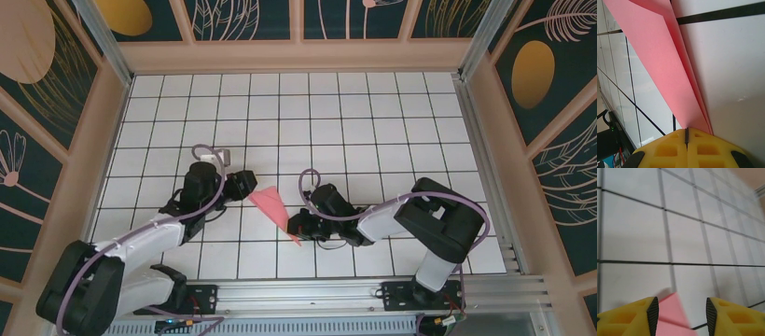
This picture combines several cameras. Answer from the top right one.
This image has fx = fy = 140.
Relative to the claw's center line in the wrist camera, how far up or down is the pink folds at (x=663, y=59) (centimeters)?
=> up: 4.7 cm
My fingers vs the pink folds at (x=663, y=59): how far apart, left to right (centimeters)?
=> left: 1.6 cm
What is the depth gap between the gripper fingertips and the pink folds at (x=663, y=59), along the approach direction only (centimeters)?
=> 2.1 cm
